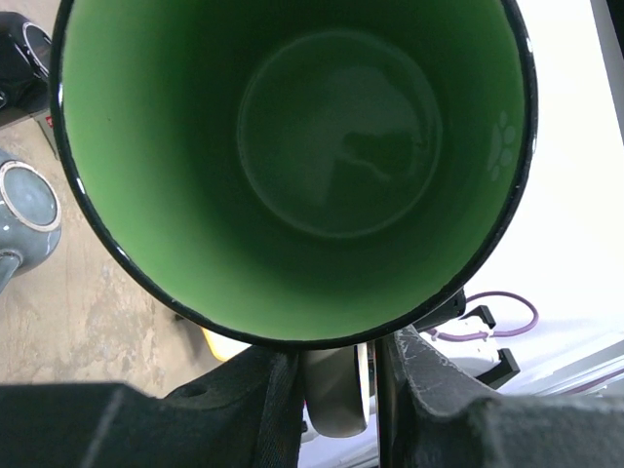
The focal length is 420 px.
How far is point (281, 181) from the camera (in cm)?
16.4
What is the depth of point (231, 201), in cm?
14.9
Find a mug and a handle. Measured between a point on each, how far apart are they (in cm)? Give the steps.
Mug: pixel (294, 136), depth ≈ 16.1 cm
Handle: pixel (5, 262), depth ≈ 26.9 cm
Gap in the image plane ≈ 21.6 cm
Depth gap = 26.9 − 16.1 = 10.8 cm
Straight-line distance = √(gap in the image plane² + depth gap²) = √(21.6² + 10.8²) = 24.1 cm
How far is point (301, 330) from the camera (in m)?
0.103
